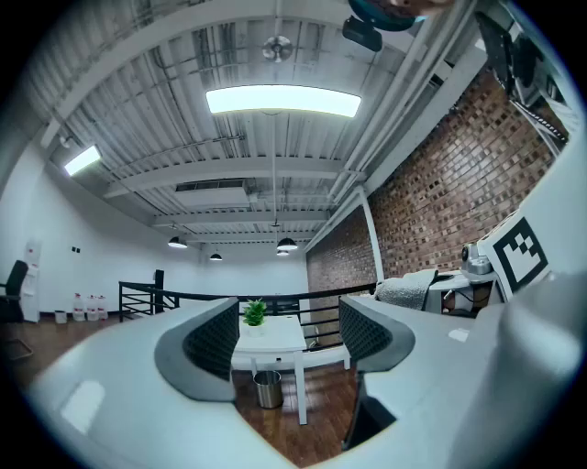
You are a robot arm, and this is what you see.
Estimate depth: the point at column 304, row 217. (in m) 3.99 m or so.
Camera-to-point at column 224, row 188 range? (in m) The camera is 2.27 m from the point at column 224, row 188.
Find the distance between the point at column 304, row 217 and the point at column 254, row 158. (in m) I get 2.30 m.
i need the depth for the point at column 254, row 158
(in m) Looks like 2.03 m.
